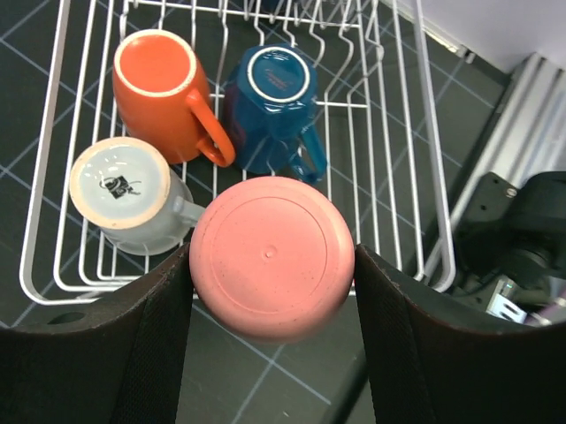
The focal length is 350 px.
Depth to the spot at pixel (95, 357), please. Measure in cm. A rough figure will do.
7 centimetres.

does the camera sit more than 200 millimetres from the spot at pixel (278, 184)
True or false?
False.

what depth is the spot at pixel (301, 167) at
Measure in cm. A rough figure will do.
35 centimetres.

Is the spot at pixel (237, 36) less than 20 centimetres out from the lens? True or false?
False.

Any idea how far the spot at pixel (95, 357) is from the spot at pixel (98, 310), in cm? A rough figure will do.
2 centimetres.

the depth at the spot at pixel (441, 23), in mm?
502 millimetres.

